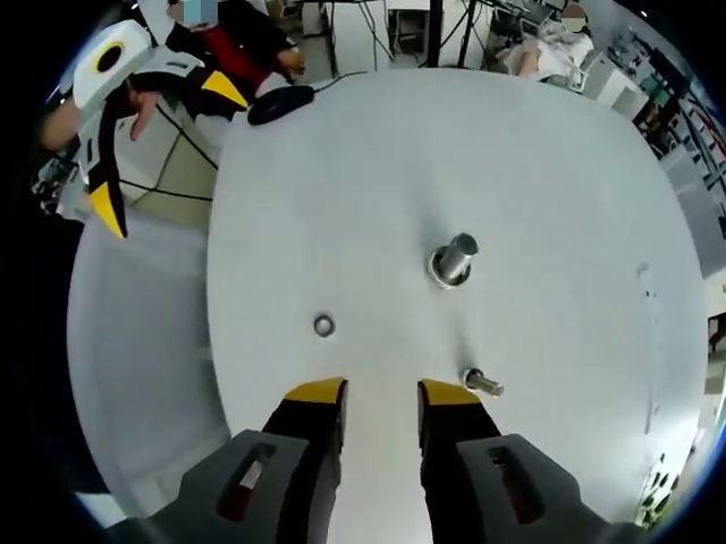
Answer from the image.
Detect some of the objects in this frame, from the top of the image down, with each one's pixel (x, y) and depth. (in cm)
- black computer mouse: [278, 102], 27.4 cm
- small metal bolt: [324, 326], 20.8 cm
- large metal bolt: [472, 379], 17.2 cm

